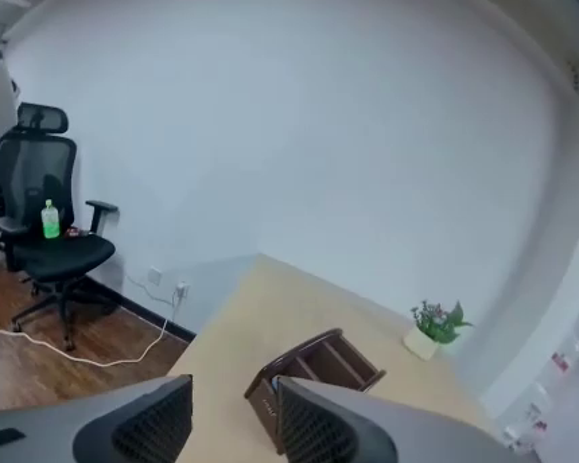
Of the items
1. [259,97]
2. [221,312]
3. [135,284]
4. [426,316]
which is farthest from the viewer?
[135,284]

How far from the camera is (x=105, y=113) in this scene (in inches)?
33.85

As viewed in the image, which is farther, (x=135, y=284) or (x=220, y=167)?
(x=135, y=284)

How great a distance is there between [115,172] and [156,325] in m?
0.999

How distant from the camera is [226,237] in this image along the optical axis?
0.942m

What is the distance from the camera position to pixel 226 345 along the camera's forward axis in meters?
0.316

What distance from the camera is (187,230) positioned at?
0.946 metres

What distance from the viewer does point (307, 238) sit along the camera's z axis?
0.920 m

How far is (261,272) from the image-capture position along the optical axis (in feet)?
2.355

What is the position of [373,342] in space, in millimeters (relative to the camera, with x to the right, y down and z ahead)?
(267, 315, 552)

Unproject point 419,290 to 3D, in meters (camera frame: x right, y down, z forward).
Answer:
(0.634, 0.249, 0.916)

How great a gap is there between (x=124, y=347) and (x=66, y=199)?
974 millimetres

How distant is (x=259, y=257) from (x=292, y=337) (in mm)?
485

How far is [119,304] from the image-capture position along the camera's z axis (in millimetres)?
1024

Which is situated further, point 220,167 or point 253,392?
point 220,167

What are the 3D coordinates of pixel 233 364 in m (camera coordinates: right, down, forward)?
(-0.085, 0.218, 0.280)

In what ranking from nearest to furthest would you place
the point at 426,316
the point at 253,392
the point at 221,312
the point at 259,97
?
the point at 253,392 < the point at 221,312 < the point at 426,316 < the point at 259,97

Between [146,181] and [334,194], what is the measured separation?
93.1cm

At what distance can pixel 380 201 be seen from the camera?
2.880 feet

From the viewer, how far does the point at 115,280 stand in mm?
1015

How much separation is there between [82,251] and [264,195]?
38.52 inches

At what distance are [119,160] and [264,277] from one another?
1.056 meters

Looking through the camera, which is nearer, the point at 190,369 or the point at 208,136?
the point at 190,369
